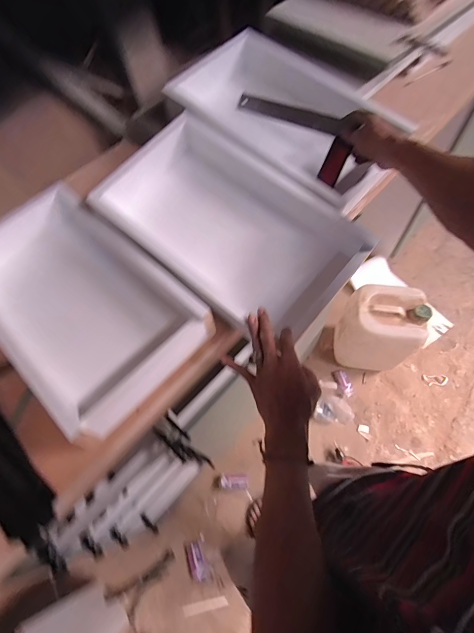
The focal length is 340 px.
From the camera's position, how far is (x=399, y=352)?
1299 mm

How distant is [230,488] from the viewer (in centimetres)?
133.0

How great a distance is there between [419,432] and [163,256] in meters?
1.344

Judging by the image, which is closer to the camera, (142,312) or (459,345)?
(142,312)

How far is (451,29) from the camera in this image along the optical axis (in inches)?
46.31

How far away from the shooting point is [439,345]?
1562 mm

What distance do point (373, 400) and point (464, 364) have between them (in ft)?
1.558

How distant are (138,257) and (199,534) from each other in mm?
1145

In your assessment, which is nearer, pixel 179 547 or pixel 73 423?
pixel 73 423

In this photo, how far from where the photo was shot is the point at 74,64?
1290 mm

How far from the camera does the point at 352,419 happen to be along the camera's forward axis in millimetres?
1411

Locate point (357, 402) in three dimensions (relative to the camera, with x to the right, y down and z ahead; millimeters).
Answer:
(515, 369, 1450)

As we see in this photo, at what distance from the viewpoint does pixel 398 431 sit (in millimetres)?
1411

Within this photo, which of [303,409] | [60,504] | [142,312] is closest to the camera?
[303,409]

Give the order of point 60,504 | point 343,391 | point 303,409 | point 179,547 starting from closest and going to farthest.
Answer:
point 303,409, point 60,504, point 179,547, point 343,391

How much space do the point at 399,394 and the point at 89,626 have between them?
143.8 cm

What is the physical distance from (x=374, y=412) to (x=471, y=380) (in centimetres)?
47.7

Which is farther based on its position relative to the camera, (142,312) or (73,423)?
(142,312)

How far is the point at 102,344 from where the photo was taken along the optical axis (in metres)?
0.593

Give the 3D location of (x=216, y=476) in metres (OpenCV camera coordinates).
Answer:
(-0.080, 0.634, 1.341)

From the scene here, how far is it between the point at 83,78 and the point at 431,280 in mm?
1879

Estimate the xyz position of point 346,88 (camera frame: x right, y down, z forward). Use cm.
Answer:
(23.5, -48.9, 72.6)

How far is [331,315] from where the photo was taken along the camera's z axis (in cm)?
169.9
